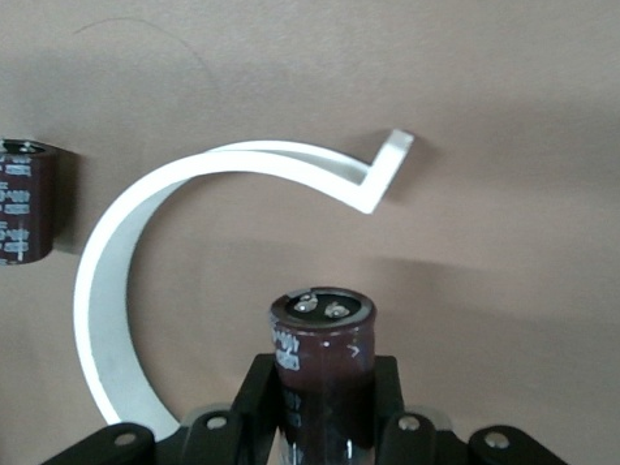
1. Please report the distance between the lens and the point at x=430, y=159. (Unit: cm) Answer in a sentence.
The range from the camera to the point at x=430, y=159 is 18.3 cm.
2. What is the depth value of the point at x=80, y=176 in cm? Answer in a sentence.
The camera sees the point at x=80, y=176 at a depth of 22.6 cm.
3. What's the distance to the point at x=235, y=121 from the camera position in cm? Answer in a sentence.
By my estimate, the point at x=235, y=121 is 20.0 cm from the camera.
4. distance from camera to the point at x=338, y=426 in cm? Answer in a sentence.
The z-distance from the camera to the point at x=338, y=426 is 13.8 cm.
